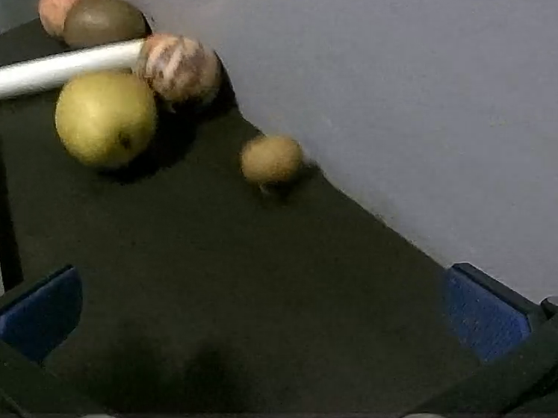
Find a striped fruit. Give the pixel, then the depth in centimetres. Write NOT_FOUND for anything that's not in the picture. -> (181, 70), 30.1 centimetres
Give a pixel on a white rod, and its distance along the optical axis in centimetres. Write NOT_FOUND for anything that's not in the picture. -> (17, 83), 37.8 centimetres
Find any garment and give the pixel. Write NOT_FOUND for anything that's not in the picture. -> NOT_FOUND
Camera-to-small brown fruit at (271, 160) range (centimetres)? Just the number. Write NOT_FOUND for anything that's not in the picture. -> 25.5
